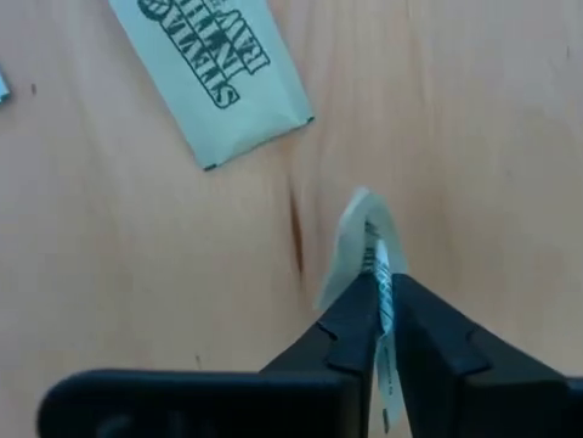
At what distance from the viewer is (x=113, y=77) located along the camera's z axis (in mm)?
112

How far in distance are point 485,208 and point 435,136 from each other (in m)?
0.026

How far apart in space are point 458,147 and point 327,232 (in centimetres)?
4.4

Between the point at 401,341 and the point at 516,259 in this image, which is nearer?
the point at 401,341

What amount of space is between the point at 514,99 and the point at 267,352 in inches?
4.04

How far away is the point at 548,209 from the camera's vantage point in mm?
108

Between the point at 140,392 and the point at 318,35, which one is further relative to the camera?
the point at 318,35

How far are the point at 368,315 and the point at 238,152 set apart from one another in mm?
59

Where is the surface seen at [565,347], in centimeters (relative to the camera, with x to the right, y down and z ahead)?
(8.5, 4.0, 11.3)

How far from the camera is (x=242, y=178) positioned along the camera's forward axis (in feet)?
0.371

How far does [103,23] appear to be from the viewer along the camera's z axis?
0.111m

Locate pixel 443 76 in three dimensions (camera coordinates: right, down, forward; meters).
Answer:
(0.042, -0.040, 0.105)

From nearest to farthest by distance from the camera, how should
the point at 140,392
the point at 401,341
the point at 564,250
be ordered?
the point at 140,392, the point at 401,341, the point at 564,250

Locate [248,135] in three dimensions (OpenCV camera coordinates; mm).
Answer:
(-12, -23, 110)

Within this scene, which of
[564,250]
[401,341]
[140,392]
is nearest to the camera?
[140,392]

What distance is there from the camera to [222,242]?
0.116 meters

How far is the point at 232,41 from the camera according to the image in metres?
0.105

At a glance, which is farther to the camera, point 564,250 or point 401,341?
point 564,250

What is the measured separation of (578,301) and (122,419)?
12.6 centimetres

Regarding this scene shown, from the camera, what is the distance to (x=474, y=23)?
4.04 inches

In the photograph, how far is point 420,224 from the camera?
0.364 feet

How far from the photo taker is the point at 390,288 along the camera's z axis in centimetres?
9.6

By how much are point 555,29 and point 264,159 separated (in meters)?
0.088
